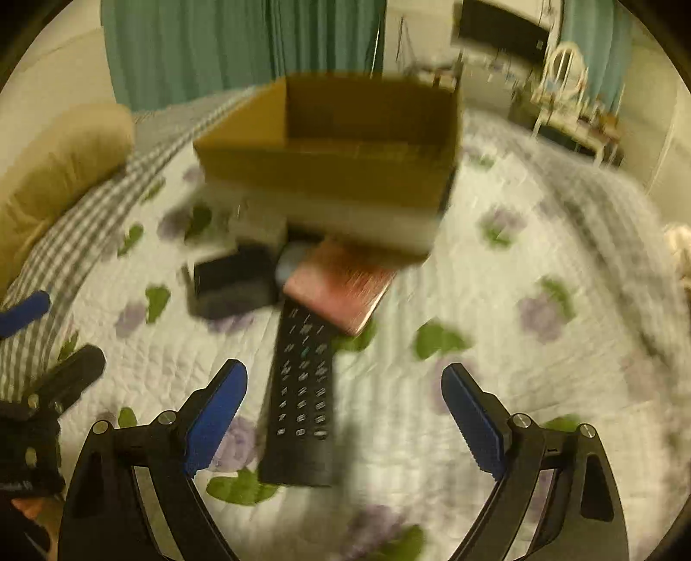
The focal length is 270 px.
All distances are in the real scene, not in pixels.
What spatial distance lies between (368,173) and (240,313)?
0.145 metres

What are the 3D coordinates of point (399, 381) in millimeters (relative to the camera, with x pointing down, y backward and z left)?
(63, -175, -37)

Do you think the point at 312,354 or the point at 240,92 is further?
the point at 240,92

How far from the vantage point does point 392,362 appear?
18.4 cm

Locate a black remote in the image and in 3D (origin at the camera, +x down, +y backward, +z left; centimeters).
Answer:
[302,396], at (6.7, -15.7, 2.8)

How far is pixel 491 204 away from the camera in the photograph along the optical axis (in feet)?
0.874

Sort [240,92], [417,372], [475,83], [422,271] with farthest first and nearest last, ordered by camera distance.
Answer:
[475,83] → [240,92] → [422,271] → [417,372]

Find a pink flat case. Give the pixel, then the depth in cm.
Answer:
(340, 284), 20.9 cm

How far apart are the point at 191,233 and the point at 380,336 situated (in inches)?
8.70

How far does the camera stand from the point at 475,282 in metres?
0.213

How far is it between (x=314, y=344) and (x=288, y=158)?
0.131 m

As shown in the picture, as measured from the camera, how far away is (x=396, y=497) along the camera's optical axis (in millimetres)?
129

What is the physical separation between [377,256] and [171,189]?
0.280 m

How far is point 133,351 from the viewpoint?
168 mm

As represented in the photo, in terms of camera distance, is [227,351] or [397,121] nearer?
[227,351]

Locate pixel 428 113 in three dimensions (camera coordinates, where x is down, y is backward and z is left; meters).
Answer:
(-0.211, -0.257, -0.099)

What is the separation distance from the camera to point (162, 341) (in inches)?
7.03

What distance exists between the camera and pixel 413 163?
14.5 cm

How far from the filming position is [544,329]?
0.176 meters
